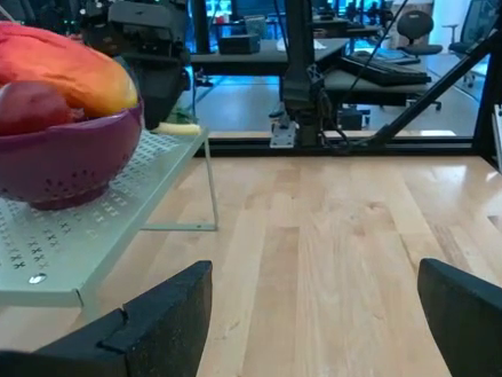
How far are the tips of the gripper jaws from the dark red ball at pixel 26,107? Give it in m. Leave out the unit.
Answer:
0.213
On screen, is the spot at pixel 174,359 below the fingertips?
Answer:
yes
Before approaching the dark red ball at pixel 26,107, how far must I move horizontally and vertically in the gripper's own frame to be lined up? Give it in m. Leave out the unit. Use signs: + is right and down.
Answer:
-0.163, -0.037
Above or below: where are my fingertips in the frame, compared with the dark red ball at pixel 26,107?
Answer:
below
